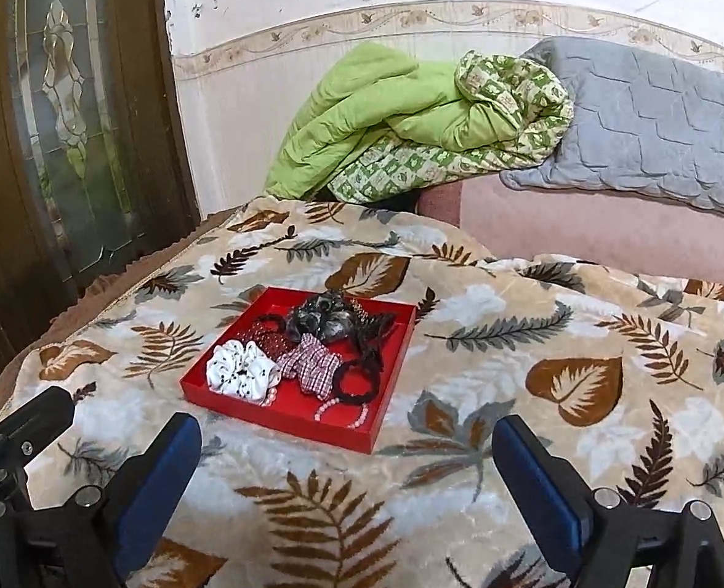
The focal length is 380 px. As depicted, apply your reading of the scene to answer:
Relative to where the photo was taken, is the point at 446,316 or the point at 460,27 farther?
the point at 460,27

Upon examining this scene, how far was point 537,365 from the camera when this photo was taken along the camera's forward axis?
45.0 centimetres

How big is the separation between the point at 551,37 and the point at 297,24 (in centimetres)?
71.2

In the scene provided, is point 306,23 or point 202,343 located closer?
point 202,343

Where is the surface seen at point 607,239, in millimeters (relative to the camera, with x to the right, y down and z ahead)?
(476, -111, 615)

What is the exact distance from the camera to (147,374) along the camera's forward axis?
1.463 feet

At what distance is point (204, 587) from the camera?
0.747ft

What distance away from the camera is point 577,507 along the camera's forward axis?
0.218 feet

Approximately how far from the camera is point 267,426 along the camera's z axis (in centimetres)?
38.5

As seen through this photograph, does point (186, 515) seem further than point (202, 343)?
No

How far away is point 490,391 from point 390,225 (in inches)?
17.23

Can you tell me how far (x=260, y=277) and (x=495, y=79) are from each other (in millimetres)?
599

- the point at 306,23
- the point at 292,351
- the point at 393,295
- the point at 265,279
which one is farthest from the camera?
the point at 306,23

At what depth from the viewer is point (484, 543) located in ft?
0.813

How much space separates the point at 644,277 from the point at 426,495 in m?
0.609

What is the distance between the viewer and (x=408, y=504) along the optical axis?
0.980ft

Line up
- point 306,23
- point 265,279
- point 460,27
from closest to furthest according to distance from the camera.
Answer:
point 265,279 < point 460,27 < point 306,23

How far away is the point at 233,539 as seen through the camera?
0.269 meters

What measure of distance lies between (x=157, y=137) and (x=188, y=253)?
0.613 meters

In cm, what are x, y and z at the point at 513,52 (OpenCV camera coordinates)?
(38.1, -60.6, 74.9)

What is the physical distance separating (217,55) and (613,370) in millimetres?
1390

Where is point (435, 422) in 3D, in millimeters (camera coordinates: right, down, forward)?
(82, 139, 393)

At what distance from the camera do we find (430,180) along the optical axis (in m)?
0.747
